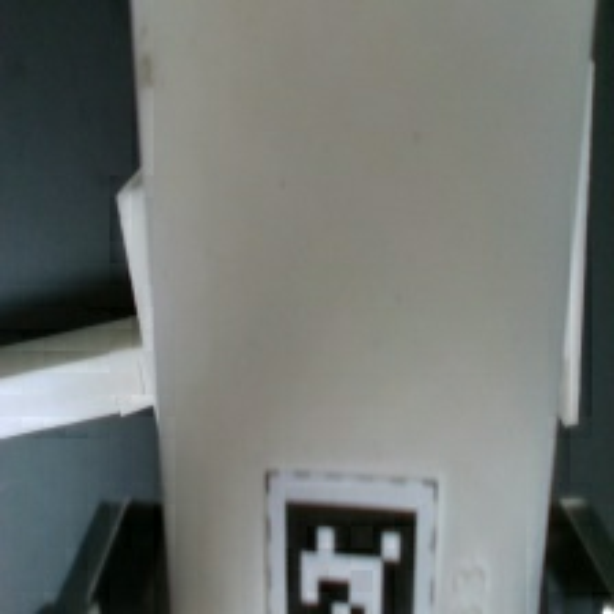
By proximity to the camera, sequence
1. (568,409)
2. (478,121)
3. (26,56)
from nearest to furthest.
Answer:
(478,121)
(26,56)
(568,409)

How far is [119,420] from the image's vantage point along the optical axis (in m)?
0.268

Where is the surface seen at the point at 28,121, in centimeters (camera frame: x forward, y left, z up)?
(23.5, 15.3, 5.5)

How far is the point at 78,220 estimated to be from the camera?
0.808ft

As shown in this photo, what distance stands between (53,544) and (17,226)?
120 mm

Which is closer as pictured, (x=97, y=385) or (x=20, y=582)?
(x=97, y=385)

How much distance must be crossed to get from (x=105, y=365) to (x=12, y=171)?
0.079 meters

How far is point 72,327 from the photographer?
10.15 inches

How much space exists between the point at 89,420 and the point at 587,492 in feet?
1.053

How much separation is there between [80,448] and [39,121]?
11.2 centimetres

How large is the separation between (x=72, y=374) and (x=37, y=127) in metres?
0.078

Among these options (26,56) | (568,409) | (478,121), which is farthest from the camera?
(568,409)

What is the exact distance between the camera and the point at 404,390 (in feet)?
0.217

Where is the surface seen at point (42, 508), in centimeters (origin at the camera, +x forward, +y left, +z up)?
(28.0, 17.3, -7.5)

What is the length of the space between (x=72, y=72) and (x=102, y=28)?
2.2 centimetres

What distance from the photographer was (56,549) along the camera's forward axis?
0.286 metres

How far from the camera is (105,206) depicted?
0.245 metres

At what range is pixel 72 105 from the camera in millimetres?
234

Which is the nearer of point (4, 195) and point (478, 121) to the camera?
point (478, 121)

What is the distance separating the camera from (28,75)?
0.231 m

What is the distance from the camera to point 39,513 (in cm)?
28.1

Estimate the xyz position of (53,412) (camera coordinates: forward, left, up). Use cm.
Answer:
(25.2, 14.9, -3.6)

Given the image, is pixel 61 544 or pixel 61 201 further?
pixel 61 544
